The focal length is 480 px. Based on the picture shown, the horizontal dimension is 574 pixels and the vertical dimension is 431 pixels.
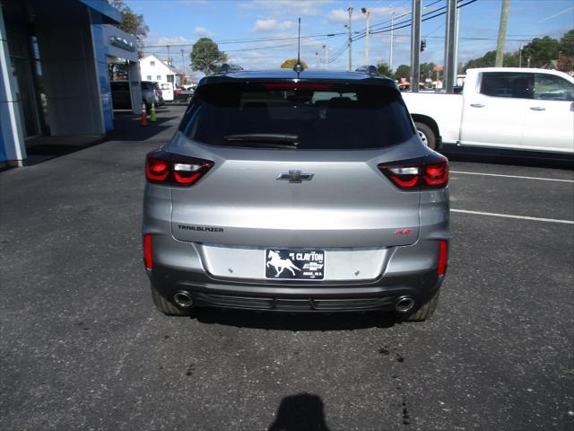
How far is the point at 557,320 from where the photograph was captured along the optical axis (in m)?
3.66

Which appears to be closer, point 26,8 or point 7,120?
point 7,120

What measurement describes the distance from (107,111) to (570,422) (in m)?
17.2

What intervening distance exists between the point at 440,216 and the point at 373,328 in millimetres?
1097

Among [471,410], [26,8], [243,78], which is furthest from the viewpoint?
[26,8]

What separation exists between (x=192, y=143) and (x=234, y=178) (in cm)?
38

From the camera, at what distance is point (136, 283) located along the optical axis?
4.28m

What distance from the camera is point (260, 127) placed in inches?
113

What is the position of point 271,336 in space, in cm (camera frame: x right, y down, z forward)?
(-11, 85, 339)

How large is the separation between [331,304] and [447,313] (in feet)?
4.60

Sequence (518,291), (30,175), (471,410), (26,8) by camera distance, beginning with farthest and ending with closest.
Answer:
(26,8) → (30,175) → (518,291) → (471,410)

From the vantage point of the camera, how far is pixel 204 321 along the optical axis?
142 inches

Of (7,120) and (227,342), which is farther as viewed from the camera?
(7,120)

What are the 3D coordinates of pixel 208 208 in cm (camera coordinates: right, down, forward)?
(-44, -4, 271)

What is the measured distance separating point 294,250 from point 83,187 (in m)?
6.85

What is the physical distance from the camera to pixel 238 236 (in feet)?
8.82

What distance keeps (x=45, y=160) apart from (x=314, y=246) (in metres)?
10.6

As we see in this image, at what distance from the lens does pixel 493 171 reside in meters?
10.1

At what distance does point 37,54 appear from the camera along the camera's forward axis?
51.5 ft

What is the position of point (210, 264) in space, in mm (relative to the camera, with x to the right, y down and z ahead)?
(-442, 282, 2768)

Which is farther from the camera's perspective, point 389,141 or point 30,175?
point 30,175

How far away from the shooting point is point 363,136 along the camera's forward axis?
9.35 feet

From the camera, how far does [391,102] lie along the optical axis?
121 inches
